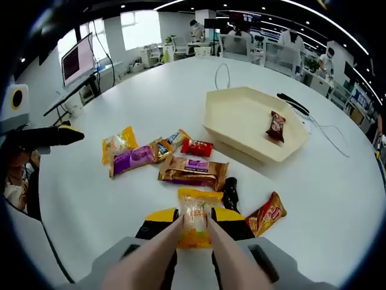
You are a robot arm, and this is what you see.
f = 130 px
| the yellow-orange packet at (x=118, y=144)-the yellow snack packet at (x=195, y=225) closer to camera | The yellow snack packet |
| the brown wrapper at (x=193, y=171) width | 31 millimetres |
